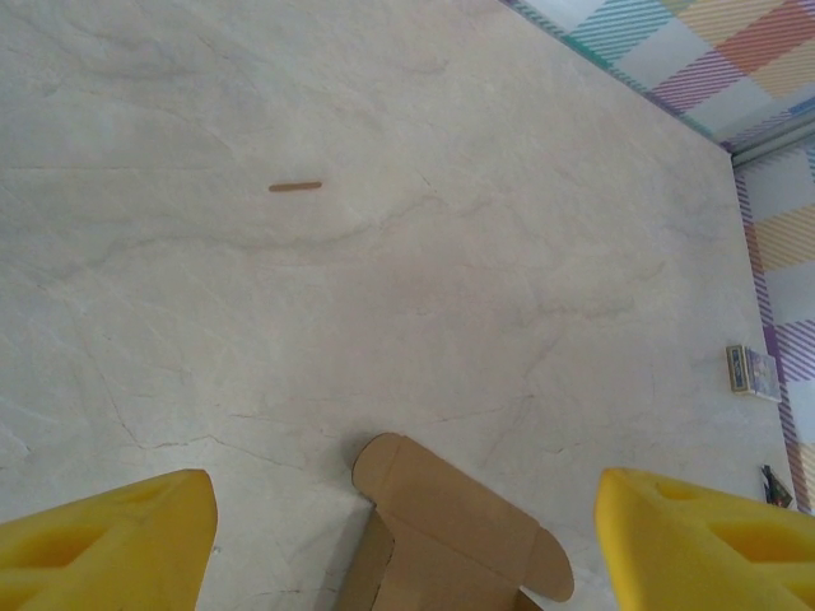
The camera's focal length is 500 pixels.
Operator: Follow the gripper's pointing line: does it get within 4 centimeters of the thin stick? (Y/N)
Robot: N
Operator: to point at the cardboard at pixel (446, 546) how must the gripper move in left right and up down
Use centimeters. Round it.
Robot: 3 centimeters right, 23 centimeters down
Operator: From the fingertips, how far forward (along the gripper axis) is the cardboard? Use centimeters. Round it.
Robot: 17 centimeters
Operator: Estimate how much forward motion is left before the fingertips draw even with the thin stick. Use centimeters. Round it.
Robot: 28 centimeters
